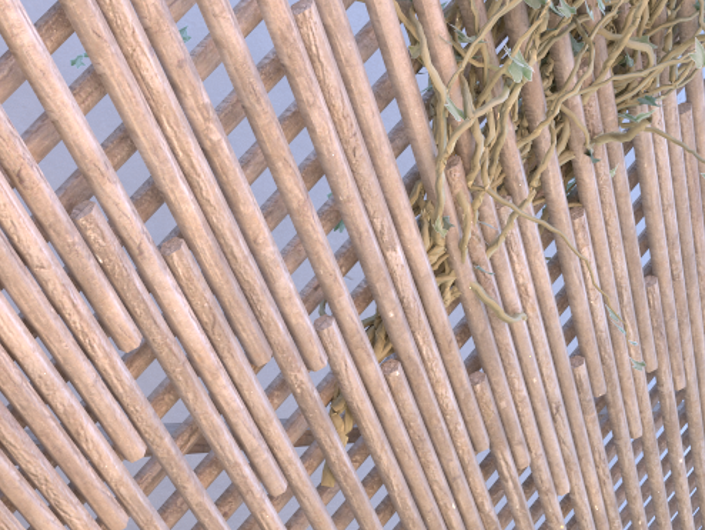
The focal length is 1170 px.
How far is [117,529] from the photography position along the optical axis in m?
1.55

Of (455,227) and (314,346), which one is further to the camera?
(455,227)

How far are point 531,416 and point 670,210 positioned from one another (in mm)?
472

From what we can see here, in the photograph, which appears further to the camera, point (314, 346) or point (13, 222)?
point (314, 346)

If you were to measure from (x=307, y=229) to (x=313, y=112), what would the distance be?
15 cm

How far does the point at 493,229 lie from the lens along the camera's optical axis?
202 centimetres

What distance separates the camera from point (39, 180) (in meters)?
1.37

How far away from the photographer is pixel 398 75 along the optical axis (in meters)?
1.78

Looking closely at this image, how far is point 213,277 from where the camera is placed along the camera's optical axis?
160 cm

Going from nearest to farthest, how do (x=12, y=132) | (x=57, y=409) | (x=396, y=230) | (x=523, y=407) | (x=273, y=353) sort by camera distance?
(x=12, y=132), (x=57, y=409), (x=273, y=353), (x=396, y=230), (x=523, y=407)

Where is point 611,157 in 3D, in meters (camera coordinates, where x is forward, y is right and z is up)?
(2.24, 0.44, 0.16)

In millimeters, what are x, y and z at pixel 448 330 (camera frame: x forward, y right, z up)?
(1990, 154, -109)

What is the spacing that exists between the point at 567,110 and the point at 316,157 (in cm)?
50

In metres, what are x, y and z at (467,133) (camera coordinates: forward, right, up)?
(1.92, 0.16, 0.18)

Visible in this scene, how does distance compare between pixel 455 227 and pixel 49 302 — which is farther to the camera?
pixel 455 227

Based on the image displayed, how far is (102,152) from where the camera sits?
1434 millimetres

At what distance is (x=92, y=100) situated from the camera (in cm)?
148

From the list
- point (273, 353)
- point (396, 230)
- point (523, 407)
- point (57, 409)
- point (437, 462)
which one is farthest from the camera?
point (523, 407)

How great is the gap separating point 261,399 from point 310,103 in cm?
39

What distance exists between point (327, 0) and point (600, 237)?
2.68ft

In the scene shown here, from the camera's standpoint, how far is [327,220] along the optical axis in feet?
5.97

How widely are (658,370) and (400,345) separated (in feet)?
2.87

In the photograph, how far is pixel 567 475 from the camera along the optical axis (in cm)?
241
